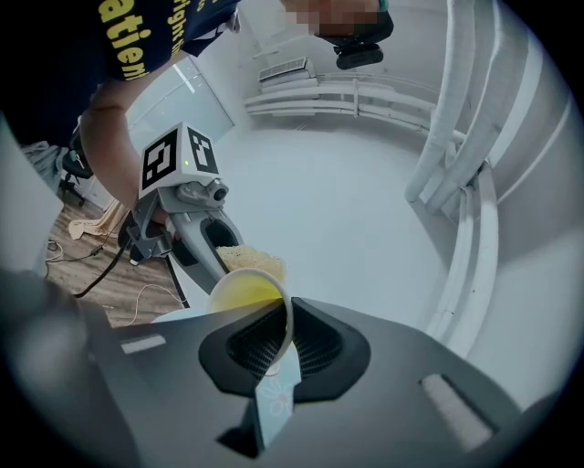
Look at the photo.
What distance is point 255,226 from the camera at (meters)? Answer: 1.243 meters.
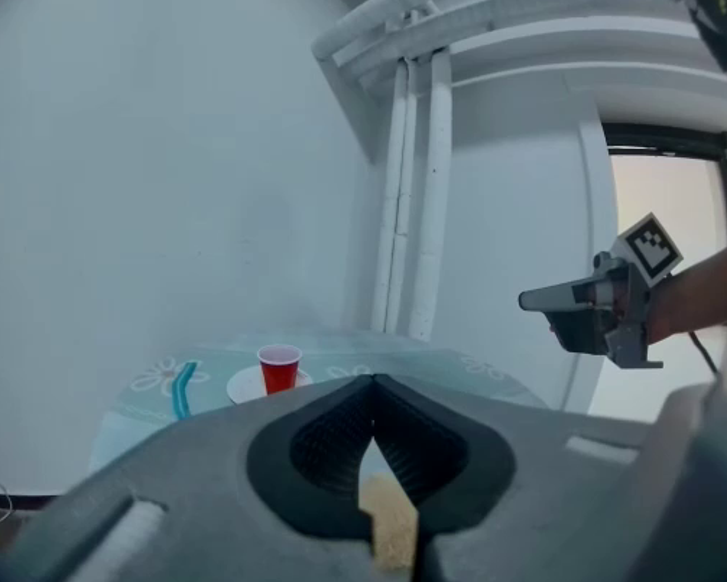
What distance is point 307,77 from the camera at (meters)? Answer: 0.739 meters.
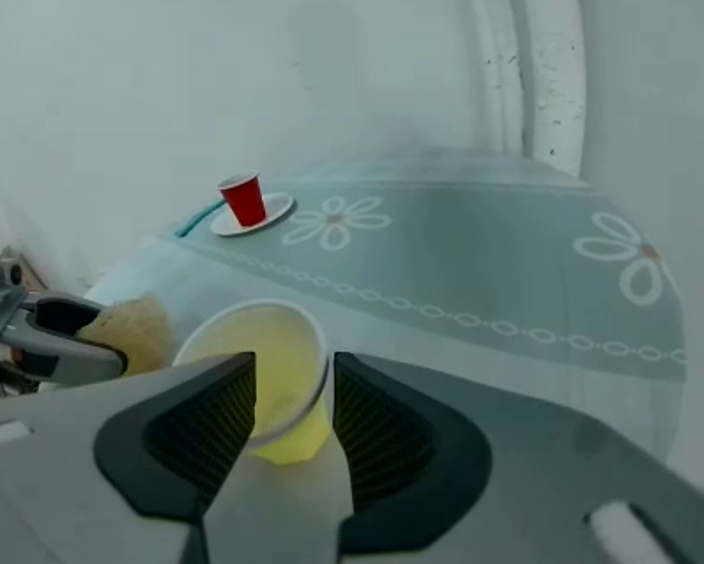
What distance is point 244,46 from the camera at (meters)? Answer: 0.566 meters.
